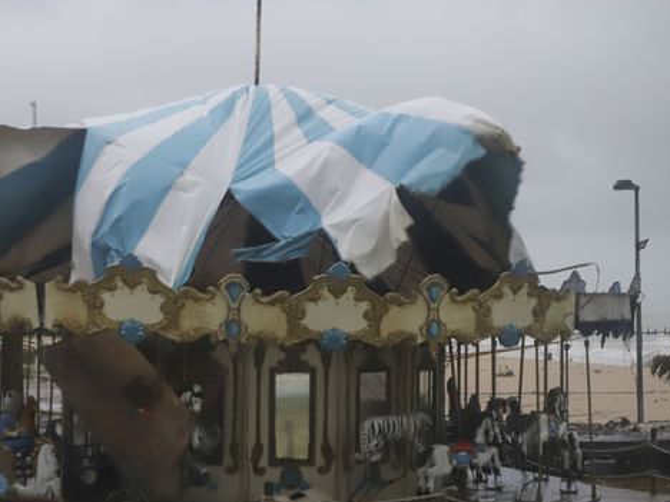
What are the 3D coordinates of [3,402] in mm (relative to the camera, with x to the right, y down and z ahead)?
(-4683, 2145, 15155)

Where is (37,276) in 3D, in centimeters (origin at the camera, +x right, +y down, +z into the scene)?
(-454, 39, 1639)

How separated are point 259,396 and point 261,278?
3073 mm

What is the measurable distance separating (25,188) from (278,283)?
13.6ft

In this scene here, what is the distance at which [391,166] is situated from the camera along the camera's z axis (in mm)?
13723

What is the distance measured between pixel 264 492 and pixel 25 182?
5.42 metres

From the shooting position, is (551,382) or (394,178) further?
(551,382)

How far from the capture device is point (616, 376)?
7379cm

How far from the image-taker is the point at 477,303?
13318 mm

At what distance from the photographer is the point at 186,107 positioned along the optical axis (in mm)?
16344

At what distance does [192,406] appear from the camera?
1333 cm

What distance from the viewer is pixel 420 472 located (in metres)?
13.8

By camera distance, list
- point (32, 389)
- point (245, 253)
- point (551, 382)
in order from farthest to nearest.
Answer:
point (551, 382) → point (32, 389) → point (245, 253)

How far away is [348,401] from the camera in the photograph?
14.2m

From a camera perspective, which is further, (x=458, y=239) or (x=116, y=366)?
(x=458, y=239)

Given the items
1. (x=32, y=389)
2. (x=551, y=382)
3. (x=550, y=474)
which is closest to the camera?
(x=550, y=474)

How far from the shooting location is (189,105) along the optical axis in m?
16.5

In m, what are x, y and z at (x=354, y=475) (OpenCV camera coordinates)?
(0.25, 2.92, 14.18)

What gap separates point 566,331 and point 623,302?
284 cm

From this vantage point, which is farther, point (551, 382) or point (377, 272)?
point (551, 382)

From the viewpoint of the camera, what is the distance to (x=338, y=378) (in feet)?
46.4

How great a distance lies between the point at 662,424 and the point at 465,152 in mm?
18291

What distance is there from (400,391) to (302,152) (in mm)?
3507
